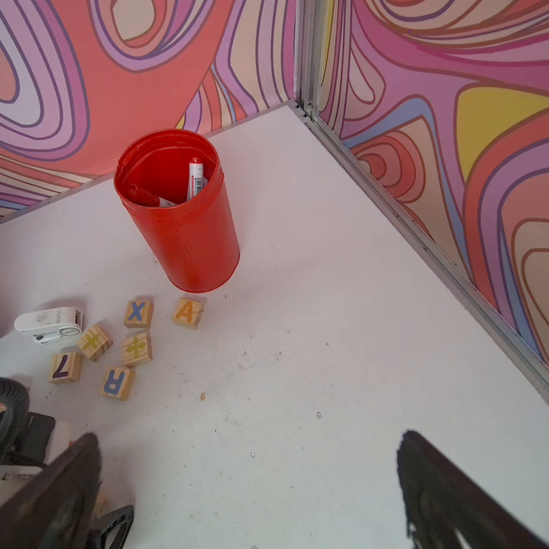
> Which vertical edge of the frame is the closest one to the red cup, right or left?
left
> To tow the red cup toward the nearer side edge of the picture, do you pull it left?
yes
